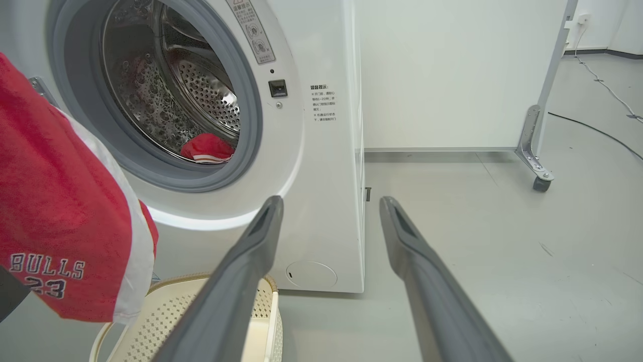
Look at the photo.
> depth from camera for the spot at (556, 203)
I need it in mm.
690 mm
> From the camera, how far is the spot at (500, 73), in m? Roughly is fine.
0.72 m
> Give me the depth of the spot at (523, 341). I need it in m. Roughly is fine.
0.43 m
